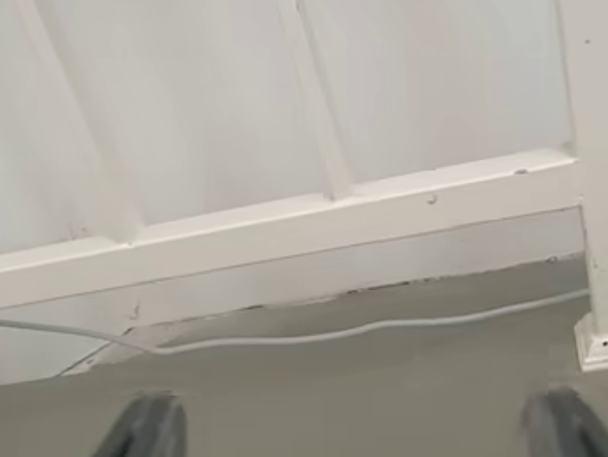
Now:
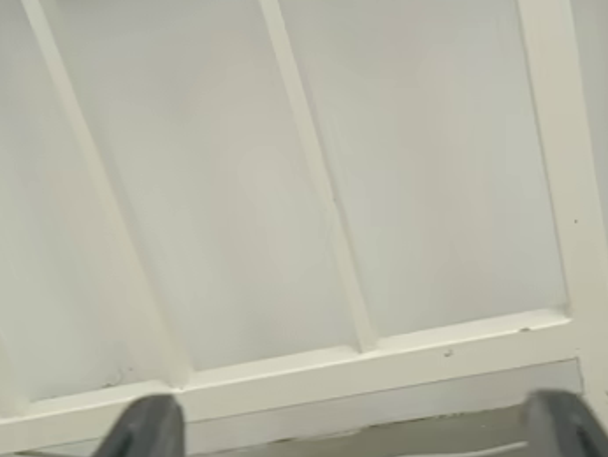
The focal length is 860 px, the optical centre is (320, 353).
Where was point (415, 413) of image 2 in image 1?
[396, 275]
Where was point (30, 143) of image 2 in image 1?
out of view
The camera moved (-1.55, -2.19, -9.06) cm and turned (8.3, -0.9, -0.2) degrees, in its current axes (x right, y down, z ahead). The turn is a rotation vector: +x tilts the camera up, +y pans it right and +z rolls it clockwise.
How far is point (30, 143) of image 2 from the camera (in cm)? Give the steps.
Same point in image 1: out of view, so can't triangulate
Depth ≈ 101.8 cm
